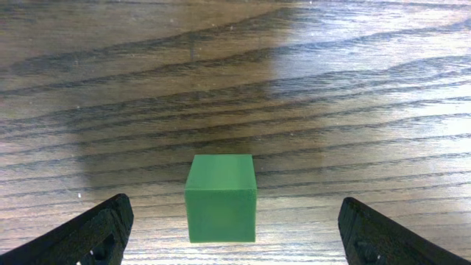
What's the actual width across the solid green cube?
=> Approx. 0.025 m.
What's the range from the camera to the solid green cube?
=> Approx. 0.087 m.
